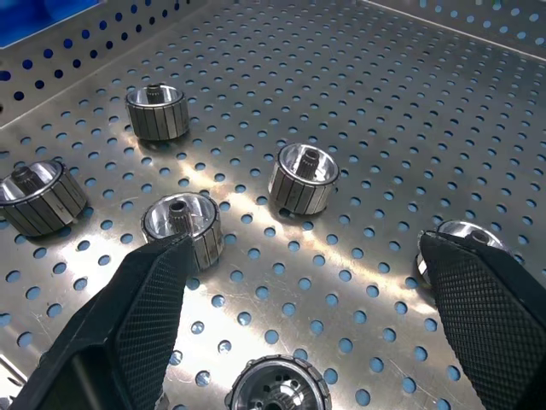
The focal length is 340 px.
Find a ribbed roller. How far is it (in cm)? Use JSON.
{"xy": [156, 106], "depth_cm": 20.2}
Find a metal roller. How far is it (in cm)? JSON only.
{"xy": [43, 198], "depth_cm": 16.0}
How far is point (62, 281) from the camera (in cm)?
16.5
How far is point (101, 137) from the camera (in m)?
0.224
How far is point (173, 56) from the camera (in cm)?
28.3
